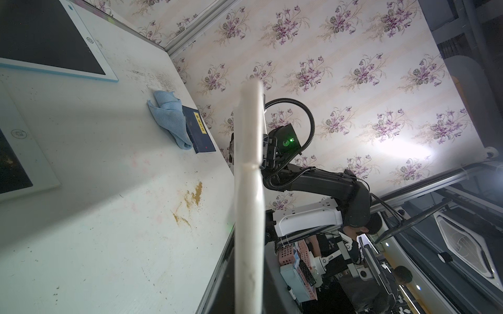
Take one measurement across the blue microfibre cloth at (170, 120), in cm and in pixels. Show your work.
Real size ≈ 7.8 cm
Opposite edges: (159, 125), (184, 115)
Size in pixels = √((184 - 159)² + (125 - 115)²) = 27 px
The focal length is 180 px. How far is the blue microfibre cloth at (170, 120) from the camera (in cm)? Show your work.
Depth = focal length · real size / size in pixels = 180 · 7.8 / 27 = 52.0 cm
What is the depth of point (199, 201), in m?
0.520
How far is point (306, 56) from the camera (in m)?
0.761
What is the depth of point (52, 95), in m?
0.291
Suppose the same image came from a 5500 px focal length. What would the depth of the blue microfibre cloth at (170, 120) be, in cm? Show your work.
Depth = focal length · real size / size in pixels = 5500 · 7.8 / 27 = 1588.9 cm
